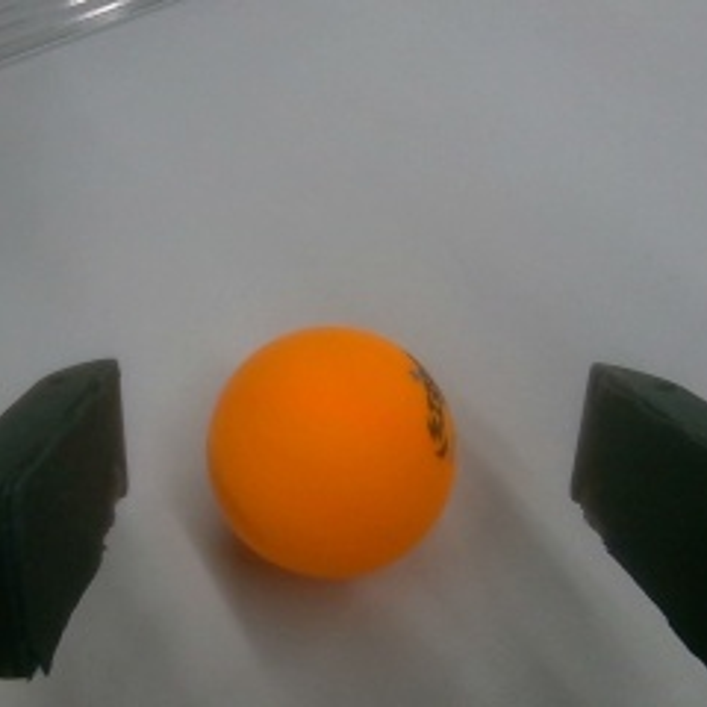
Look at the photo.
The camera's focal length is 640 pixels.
Input: How wide is the orange ball at (334, 449), for grasping purposes?
Output: around 1.5 inches
Input: So how far away from us is the orange ball at (334, 449) in this picture?
Output: around 3.6 inches
